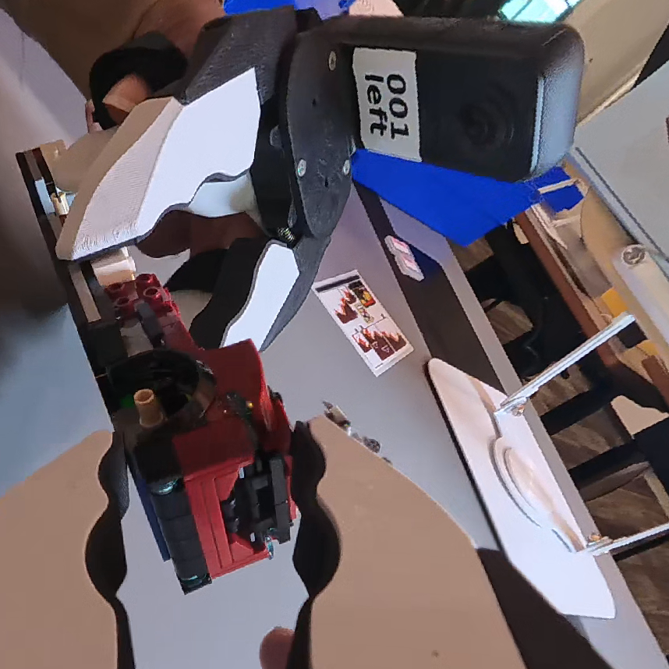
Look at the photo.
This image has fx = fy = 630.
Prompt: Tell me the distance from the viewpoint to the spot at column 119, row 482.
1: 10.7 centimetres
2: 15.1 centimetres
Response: 1: 10.7 centimetres

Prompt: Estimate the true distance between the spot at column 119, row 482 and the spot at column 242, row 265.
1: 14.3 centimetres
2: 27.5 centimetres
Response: 1: 14.3 centimetres

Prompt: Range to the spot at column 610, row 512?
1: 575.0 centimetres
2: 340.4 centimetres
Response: 2: 340.4 centimetres

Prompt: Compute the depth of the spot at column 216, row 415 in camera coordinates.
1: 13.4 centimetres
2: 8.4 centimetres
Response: 1: 13.4 centimetres

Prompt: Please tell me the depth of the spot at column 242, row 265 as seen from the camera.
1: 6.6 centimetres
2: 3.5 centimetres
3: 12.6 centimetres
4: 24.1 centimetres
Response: 4: 24.1 centimetres

